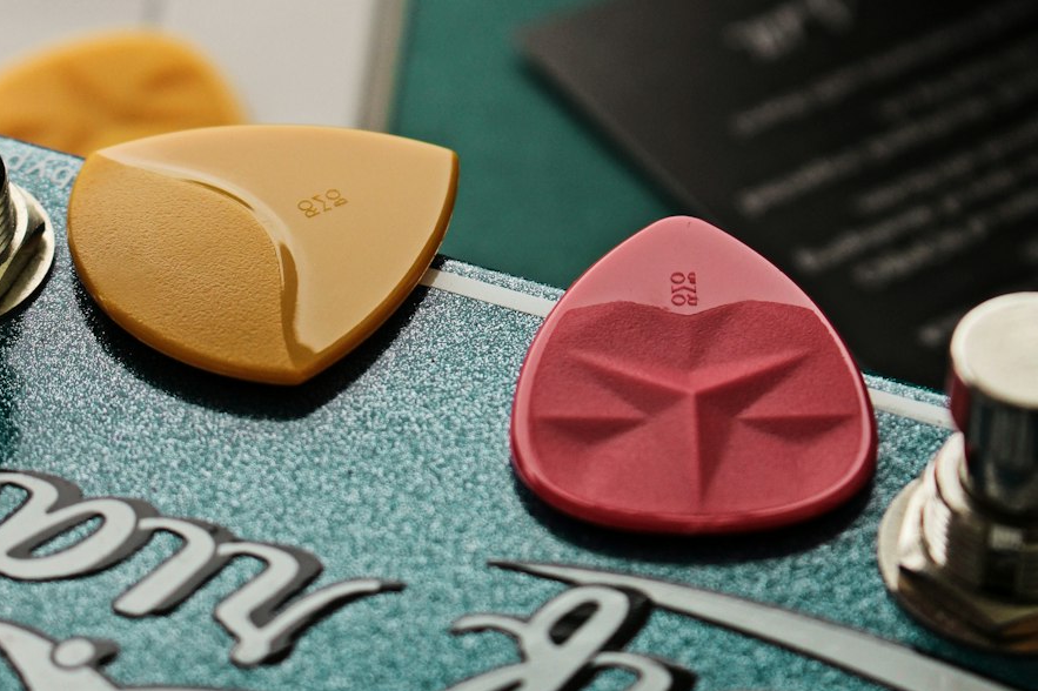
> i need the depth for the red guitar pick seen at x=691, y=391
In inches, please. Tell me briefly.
It's 7.2 inches away.
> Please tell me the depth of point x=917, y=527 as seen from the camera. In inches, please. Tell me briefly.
I'd say 7.1 inches.
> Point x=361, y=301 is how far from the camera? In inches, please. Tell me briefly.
About 7.5 inches.
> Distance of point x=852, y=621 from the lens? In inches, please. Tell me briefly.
The depth is 7.0 inches.
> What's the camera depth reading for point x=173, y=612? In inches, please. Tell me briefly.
Roughly 7.0 inches from the viewpoint.
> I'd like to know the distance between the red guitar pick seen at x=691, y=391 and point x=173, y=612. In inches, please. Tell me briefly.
Straight line: 1.4 inches.
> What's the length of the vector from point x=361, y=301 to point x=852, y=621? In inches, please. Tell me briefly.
The distance is about 1.5 inches.
